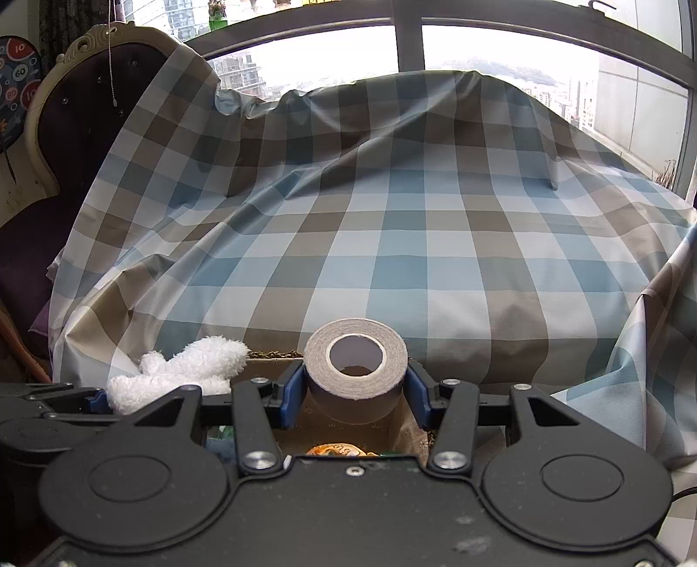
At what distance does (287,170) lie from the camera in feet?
2.099

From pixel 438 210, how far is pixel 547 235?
17.0 cm

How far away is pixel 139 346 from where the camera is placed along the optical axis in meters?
0.332

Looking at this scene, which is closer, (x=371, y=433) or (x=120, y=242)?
(x=371, y=433)

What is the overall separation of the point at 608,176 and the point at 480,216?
1.049 feet

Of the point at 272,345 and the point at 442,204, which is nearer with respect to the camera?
the point at 272,345

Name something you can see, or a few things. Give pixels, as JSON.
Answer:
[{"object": "tape roll", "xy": [355, 371]}]

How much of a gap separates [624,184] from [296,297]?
609mm

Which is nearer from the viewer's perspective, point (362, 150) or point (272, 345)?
point (272, 345)

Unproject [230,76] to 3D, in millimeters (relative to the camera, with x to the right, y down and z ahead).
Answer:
(-385, -651, 791)

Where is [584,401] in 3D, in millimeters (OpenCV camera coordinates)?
(160, 78, 176)

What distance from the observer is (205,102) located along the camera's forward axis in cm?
61.0

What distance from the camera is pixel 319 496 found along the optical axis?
0.169 ft

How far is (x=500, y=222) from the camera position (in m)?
0.432

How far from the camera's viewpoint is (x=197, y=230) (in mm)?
534

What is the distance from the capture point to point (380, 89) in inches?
22.94

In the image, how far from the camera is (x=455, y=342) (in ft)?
0.964

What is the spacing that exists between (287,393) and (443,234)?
1.177 ft
